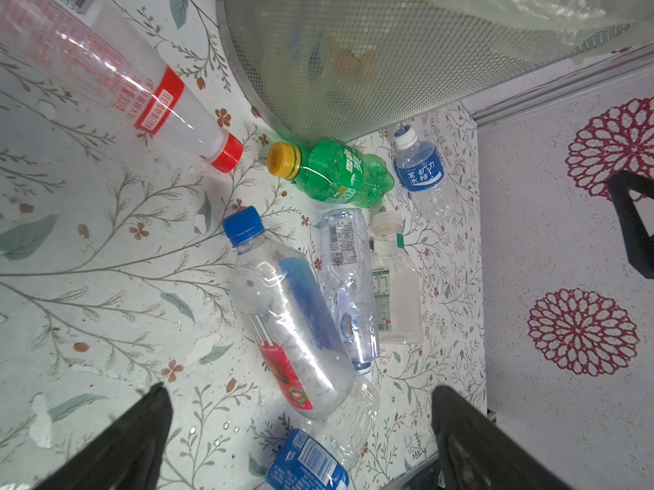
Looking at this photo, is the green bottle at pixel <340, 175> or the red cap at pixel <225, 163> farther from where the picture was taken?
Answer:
the green bottle
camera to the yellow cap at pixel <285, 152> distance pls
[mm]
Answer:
about 250 millimeters
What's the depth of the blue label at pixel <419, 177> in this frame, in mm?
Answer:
about 426 millimeters
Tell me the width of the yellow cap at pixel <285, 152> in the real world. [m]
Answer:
about 0.031 meters
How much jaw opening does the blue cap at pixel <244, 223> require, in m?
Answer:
about 0.029 meters
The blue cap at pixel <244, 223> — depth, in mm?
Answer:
about 215 millimeters
